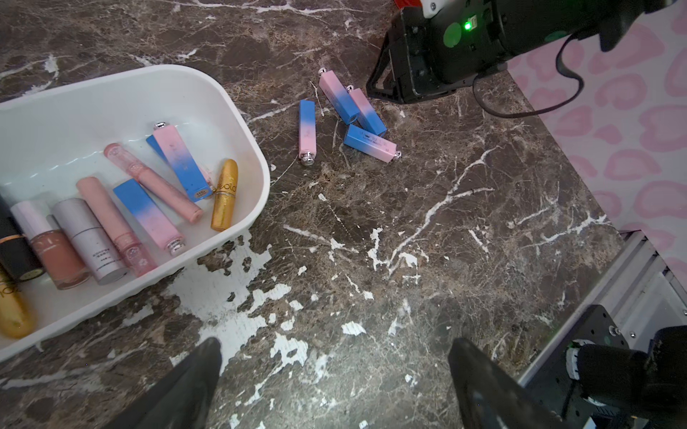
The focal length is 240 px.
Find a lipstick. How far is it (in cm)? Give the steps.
Location: (115, 152)
Edges: (107, 146), (199, 218)
Apparent span = sqrt((199 - 107)**2 + (218 - 146)**2) = 117 px
Physical span ~ 10.8 cm
Depth = focal length * physical span / apparent span = 240 * 10.8 / 117 = 22.2 cm
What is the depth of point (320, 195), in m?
0.299
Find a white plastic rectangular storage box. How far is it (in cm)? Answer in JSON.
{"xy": [61, 124], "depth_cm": 20.7}
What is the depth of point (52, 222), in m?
0.205
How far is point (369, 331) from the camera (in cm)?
26.8
